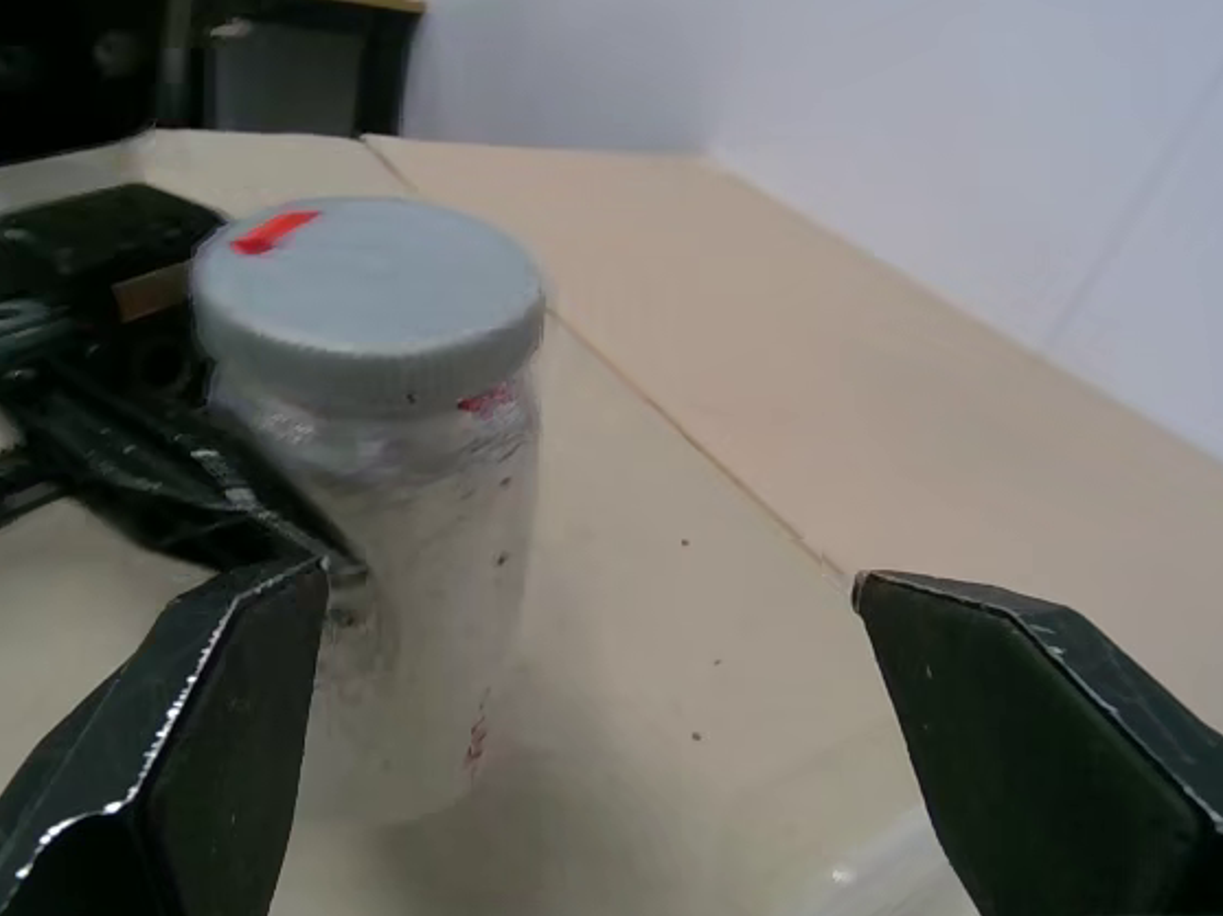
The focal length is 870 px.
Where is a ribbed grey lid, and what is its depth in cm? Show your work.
Position in the image: (362, 305)
Edges: (196, 305), (542, 305)
Size in the image = 542 - 196 = 346 px
Actual size: about 5.1 cm
Distance from the camera = focal length * actual size / size in the image = 870 * 5.1 / 346 = 12.8 cm
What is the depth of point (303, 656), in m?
0.091
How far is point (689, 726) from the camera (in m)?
0.288
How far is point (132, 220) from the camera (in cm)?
16.0
